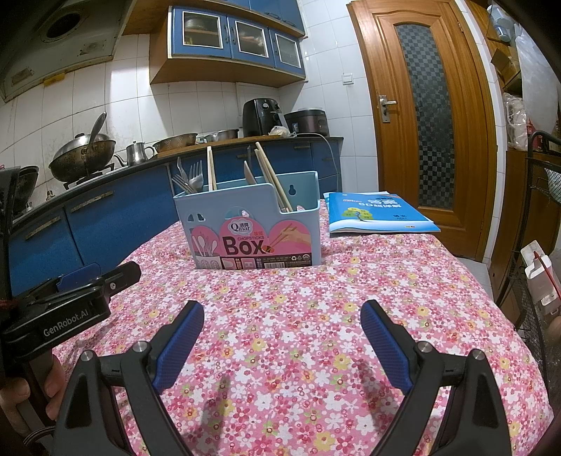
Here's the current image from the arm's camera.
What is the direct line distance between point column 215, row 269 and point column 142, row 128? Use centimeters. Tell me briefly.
Roughly 109.5 cm.
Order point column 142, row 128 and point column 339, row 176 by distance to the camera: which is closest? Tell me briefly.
Pretty sure it's point column 142, row 128.
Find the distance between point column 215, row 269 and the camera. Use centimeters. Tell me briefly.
About 29.5 cm.
